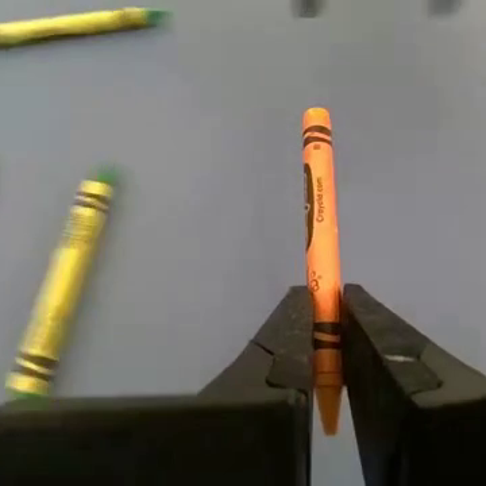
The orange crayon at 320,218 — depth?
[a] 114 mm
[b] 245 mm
[a] 114 mm
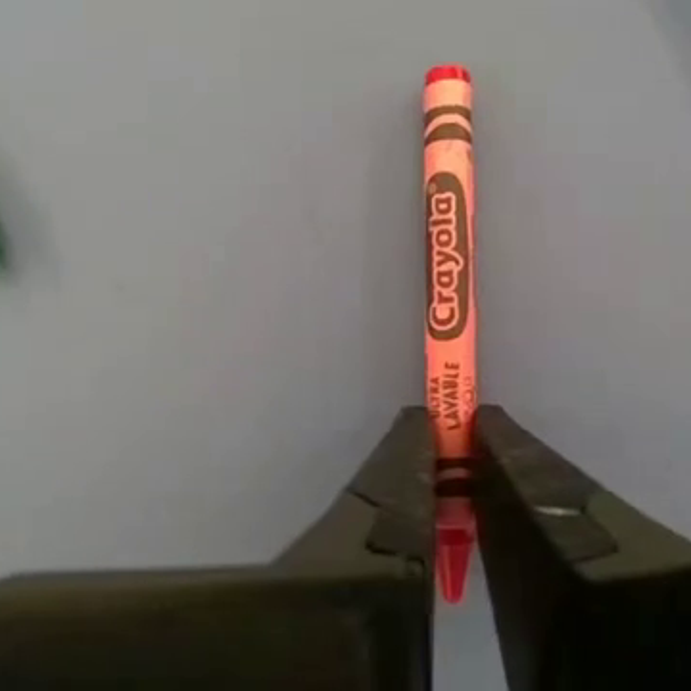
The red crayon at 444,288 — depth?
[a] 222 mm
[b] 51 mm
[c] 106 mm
[c] 106 mm
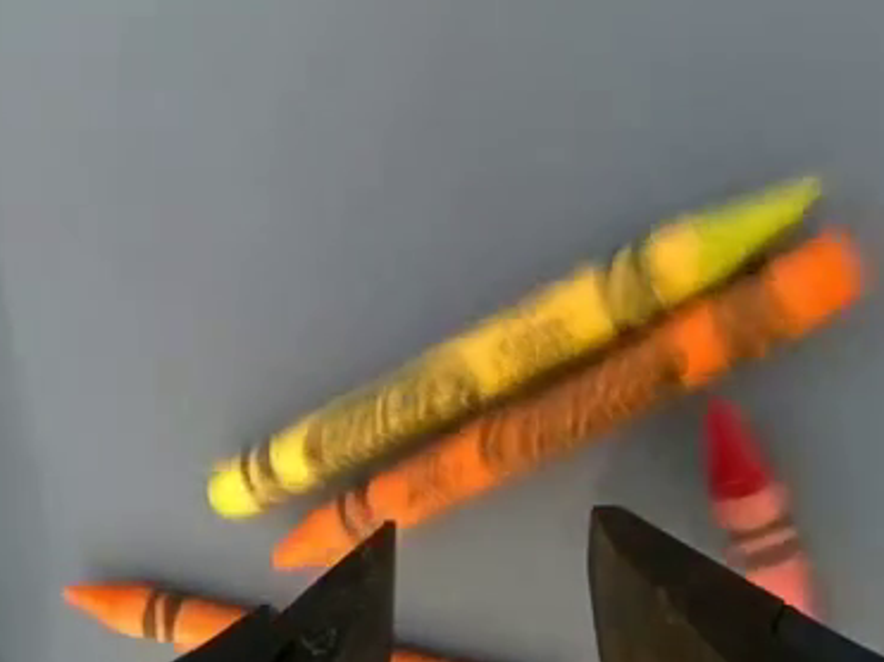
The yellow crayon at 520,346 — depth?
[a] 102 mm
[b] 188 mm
[a] 102 mm
